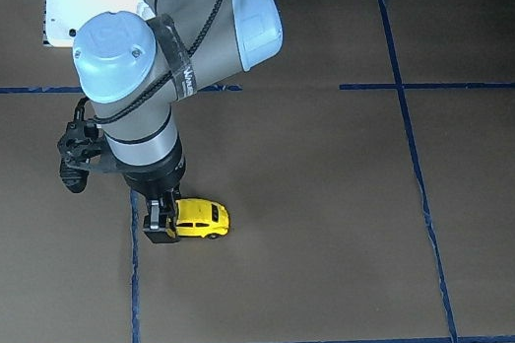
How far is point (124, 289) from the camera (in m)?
0.87
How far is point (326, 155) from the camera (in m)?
0.97
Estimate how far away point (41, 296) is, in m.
0.86
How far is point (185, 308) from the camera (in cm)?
85.6
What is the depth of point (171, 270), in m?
0.88
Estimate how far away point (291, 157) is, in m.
0.96
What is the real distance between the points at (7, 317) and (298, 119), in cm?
49.5
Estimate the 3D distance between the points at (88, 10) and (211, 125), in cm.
27.1
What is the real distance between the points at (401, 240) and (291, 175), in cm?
17.2
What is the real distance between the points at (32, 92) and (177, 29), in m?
0.42
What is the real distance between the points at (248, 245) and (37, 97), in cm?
37.5
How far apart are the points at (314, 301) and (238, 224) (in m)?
0.14
